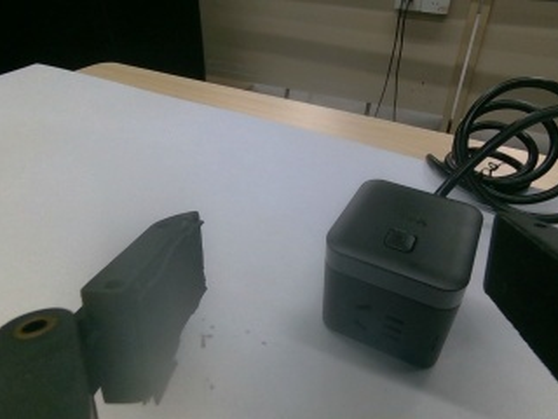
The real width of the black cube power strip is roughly 5.7 centimetres.
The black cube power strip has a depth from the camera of 14.9 centimetres.
